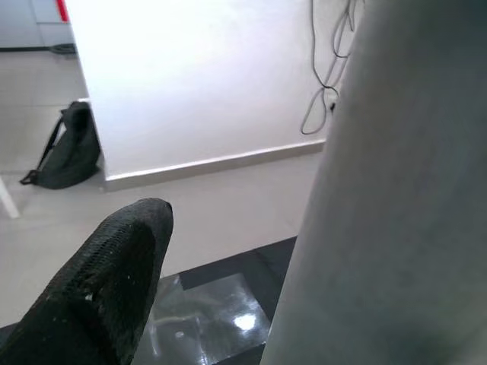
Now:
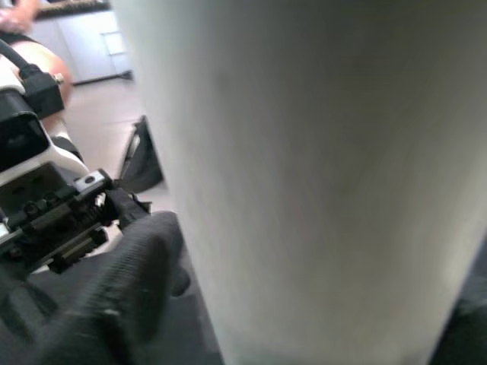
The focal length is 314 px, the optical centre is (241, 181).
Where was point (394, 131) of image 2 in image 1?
out of view
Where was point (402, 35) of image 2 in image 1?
out of view
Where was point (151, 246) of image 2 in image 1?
on the gripper
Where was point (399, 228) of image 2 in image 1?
out of view
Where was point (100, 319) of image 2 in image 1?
on the gripper
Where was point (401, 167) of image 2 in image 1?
out of view
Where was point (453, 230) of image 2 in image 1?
out of view
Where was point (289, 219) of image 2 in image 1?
out of view
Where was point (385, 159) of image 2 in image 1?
out of view
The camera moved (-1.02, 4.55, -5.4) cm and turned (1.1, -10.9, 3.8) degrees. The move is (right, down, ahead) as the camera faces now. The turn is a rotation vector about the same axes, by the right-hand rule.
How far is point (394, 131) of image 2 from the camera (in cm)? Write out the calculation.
In image 1: out of view, so can't triangulate
Estimated depth ~ 3.6 cm
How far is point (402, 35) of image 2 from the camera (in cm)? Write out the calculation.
In image 1: out of view, so can't triangulate
Estimated depth ~ 3.1 cm
